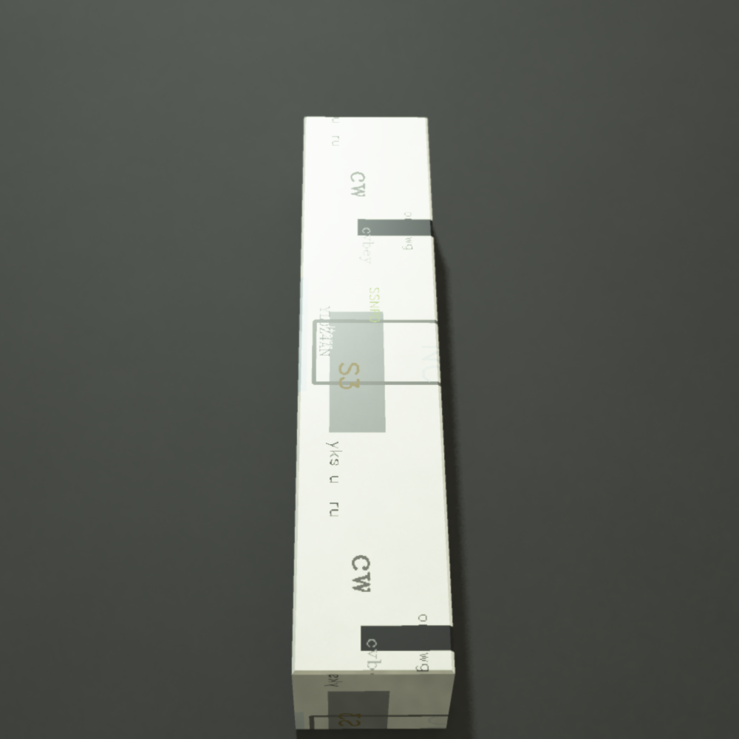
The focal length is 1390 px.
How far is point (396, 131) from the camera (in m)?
0.456
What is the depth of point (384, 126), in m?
0.457
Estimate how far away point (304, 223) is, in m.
0.432
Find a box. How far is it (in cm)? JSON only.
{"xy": [369, 437], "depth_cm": 38.7}
